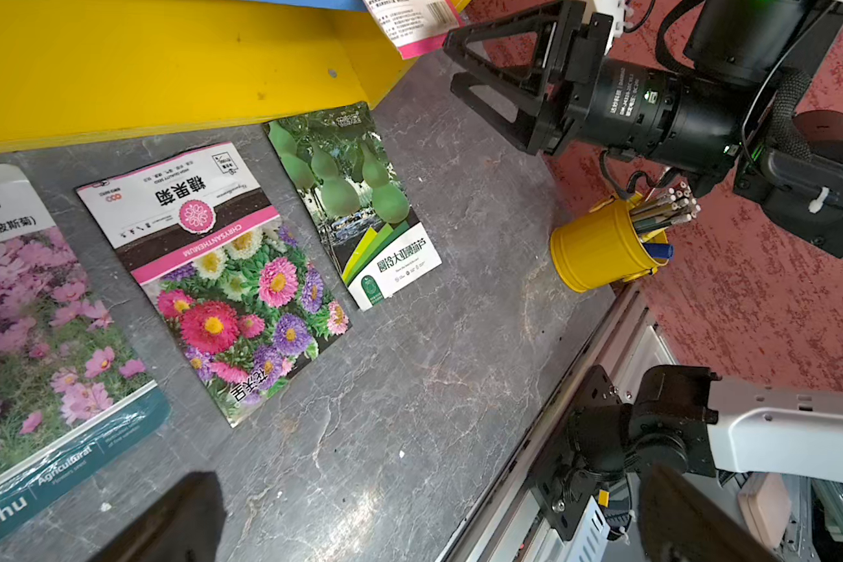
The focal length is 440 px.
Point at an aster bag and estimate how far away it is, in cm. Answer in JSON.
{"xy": [232, 284], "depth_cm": 31.6}
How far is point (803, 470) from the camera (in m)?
0.32
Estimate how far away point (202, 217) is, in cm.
31.9
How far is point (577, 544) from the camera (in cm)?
44.0
